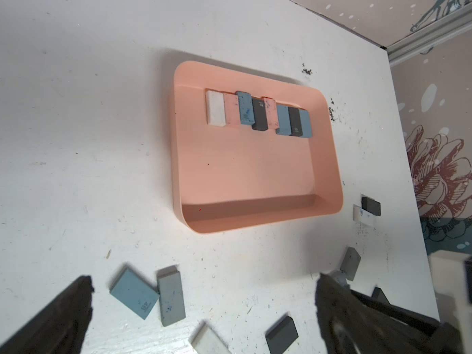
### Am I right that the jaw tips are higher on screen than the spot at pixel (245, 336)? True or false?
True.

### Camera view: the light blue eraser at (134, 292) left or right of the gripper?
Left.

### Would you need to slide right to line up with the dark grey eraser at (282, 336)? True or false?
True.

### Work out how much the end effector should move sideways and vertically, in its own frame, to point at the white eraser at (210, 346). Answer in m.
0.009 metres right; 0.198 metres down.

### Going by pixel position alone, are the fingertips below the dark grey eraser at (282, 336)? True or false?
False.

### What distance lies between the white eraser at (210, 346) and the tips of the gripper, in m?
0.212 metres.

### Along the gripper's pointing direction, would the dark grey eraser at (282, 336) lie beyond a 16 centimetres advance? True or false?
False.

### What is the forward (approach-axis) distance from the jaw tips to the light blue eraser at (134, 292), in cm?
8.3 centimetres.

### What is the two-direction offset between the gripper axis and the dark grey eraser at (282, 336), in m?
0.102 metres right; 0.238 metres down.

